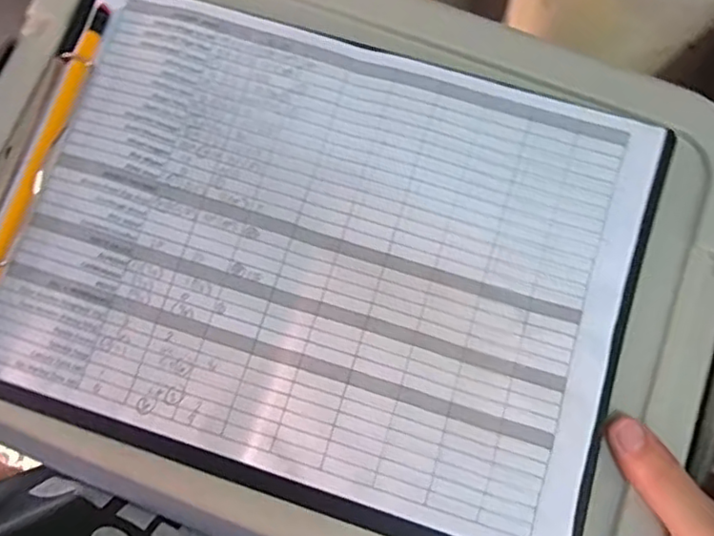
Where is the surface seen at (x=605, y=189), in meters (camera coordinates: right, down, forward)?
(0.121, -0.038, 0.299)

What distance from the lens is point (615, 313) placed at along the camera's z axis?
28.7cm

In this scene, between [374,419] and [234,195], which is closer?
[374,419]

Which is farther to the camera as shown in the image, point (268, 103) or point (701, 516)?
point (268, 103)

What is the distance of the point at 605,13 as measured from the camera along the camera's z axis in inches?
15.84

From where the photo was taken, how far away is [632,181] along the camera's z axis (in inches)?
11.77

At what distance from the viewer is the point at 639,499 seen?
0.890 ft

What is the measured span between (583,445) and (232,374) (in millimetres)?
162

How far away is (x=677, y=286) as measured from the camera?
303 mm

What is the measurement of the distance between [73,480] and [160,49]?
219 mm

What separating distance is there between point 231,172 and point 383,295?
9.7 cm

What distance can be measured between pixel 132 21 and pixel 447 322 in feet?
0.735

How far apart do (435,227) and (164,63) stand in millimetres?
161

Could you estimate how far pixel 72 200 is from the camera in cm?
29.1

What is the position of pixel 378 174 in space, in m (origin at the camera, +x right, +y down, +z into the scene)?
(0.011, -0.047, 0.303)

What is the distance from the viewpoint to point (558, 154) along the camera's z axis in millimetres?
303

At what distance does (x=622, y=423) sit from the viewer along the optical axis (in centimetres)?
27.9

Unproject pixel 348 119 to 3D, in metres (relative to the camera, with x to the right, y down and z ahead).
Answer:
(-0.005, -0.075, 0.307)

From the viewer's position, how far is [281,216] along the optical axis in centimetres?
29.8

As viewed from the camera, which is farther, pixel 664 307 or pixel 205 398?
pixel 664 307

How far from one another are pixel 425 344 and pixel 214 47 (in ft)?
0.608
